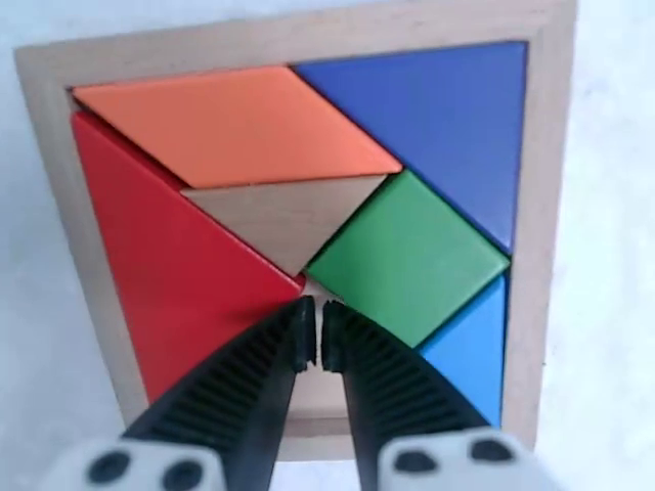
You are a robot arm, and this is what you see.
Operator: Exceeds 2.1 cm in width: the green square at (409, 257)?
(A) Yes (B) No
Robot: A
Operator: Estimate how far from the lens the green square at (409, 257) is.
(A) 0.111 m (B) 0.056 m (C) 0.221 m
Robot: A
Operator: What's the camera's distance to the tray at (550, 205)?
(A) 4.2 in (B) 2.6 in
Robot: A
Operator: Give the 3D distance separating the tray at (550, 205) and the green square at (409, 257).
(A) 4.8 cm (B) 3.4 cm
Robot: B
